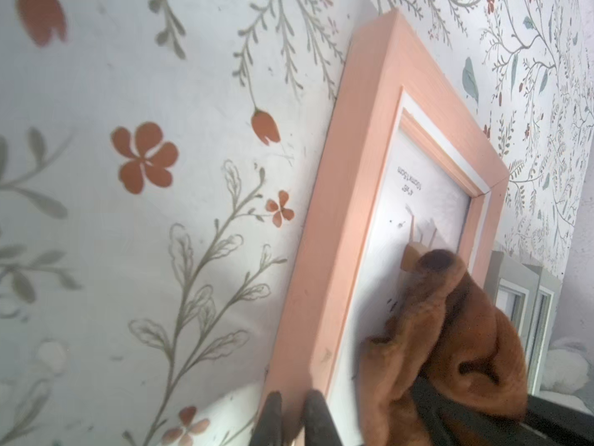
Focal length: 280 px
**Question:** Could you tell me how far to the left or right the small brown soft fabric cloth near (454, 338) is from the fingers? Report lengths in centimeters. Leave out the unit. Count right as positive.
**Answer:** 6.9

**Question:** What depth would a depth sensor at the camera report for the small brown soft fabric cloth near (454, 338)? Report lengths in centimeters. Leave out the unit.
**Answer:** 12.6

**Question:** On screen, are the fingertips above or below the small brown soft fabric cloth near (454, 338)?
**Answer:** below

